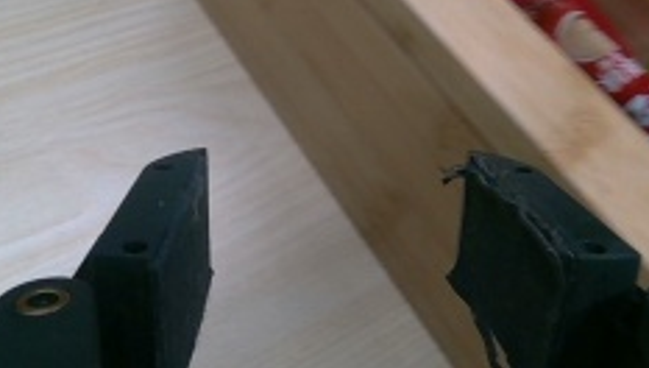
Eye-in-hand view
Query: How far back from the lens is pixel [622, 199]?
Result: Pixel [622, 199] sits about 4.6 inches away.
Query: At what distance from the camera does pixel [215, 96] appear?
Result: Roughly 8.7 inches from the viewpoint.
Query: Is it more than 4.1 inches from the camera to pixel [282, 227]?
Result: Yes
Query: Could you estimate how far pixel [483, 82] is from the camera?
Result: Looks like 5.0 inches.
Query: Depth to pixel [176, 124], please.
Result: Estimated at 8.3 inches.
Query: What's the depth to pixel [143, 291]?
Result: Depth: 2.9 inches.
